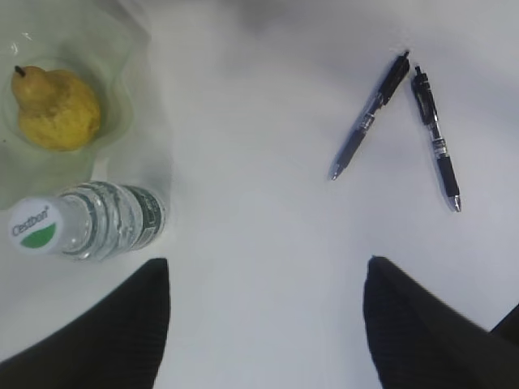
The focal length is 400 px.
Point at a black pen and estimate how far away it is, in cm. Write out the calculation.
Location: (420, 84)
Opposite edges: (415, 68), (459, 211)
Span in pixels = √((459 − 415)² + (211 − 68)²) = 150 px
True span ≈ 14.5 cm
Distance = focal length × true span / span in pixels = 400 × 14.5 / 150 = 38.7 cm
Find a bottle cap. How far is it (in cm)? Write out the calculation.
Location: (36, 219)
Opposite edges: (35, 198), (35, 254)
Span in pixels = 254 − 198 = 56 px
True span ≈ 3.1 cm
Distance = focal length × true span / span in pixels = 400 × 3.1 / 56 = 22.1 cm
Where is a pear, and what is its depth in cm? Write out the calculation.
Location: (60, 111)
Opposite edges: (55, 70), (55, 150)
Span in pixels = 150 − 70 = 80 px
True span ≈ 7.0 cm
Distance = focal length × true span / span in pixels = 400 × 7.0 / 80 = 35.0 cm
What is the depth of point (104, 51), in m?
0.388
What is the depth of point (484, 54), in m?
0.397
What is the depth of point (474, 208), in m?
0.387
